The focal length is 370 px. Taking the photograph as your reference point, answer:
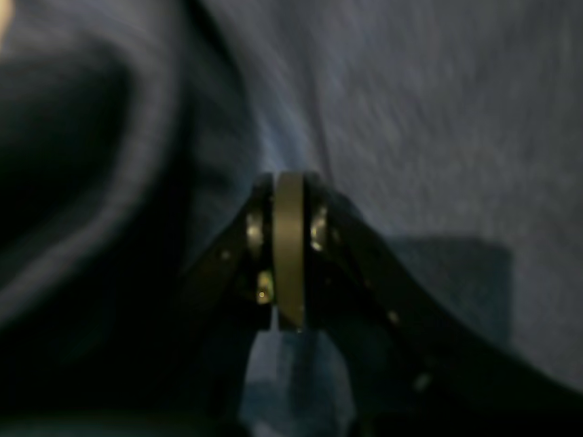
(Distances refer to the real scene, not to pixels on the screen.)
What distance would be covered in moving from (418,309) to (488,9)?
0.374ft

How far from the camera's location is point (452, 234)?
0.421ft

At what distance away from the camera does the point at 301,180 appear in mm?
98

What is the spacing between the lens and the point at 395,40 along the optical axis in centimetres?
13.1

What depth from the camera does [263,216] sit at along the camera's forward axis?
93 mm

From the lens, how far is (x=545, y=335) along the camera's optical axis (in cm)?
12.2

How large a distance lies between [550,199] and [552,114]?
2.9 cm

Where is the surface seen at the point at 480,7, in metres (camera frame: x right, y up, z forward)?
(0.065, 0.073, 0.123)

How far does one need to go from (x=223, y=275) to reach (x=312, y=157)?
0.075 metres

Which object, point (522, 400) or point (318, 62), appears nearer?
point (522, 400)

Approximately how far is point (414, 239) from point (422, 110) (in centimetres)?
4.6

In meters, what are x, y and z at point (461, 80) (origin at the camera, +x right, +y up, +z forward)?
(0.060, 0.048, 0.125)

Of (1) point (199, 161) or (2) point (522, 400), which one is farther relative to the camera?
(1) point (199, 161)

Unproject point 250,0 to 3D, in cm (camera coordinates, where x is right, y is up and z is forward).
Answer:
(-1.5, 8.1, 13.9)

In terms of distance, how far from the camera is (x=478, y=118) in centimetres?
12.4

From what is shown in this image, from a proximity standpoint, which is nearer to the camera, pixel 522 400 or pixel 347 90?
pixel 522 400

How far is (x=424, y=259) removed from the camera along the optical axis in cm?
13.1

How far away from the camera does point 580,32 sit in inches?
4.51

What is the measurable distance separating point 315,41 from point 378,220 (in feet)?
0.233

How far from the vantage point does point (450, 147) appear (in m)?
0.127

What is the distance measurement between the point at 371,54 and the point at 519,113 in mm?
55
